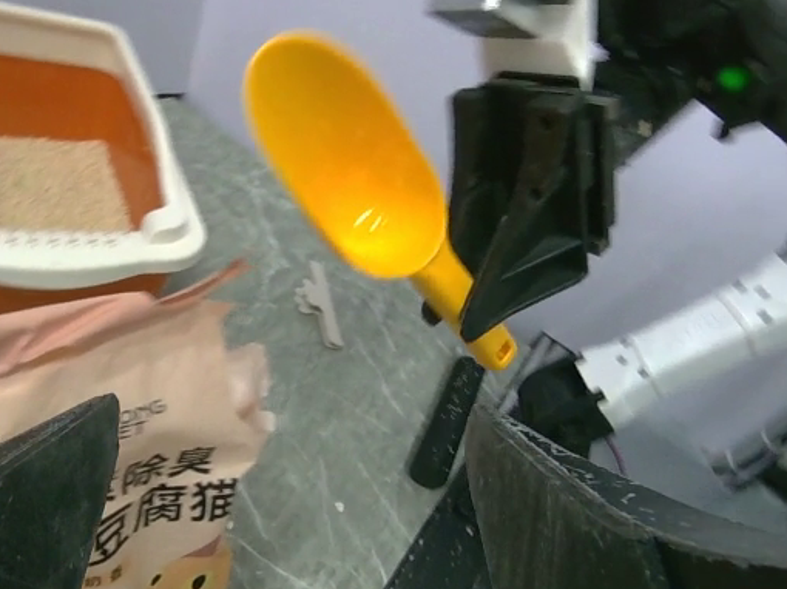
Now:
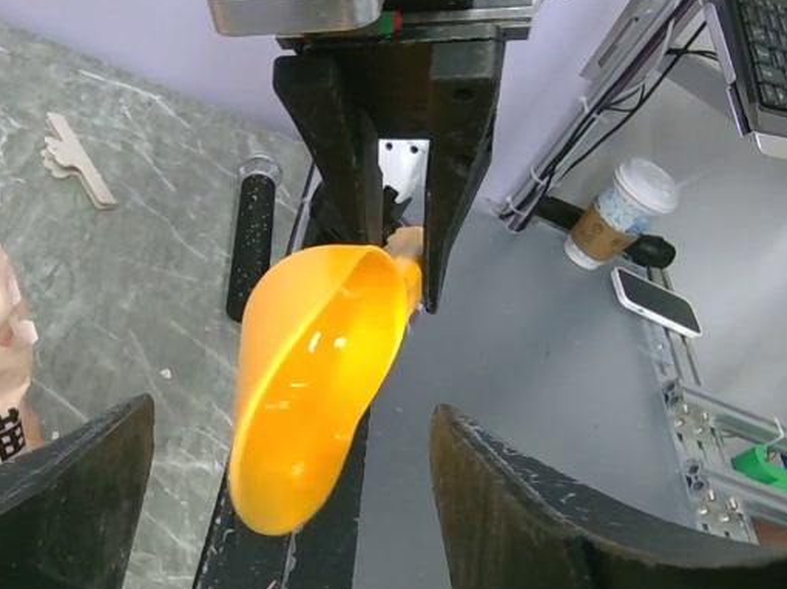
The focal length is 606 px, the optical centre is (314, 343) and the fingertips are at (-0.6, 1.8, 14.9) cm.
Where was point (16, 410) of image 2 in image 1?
[236, 481]
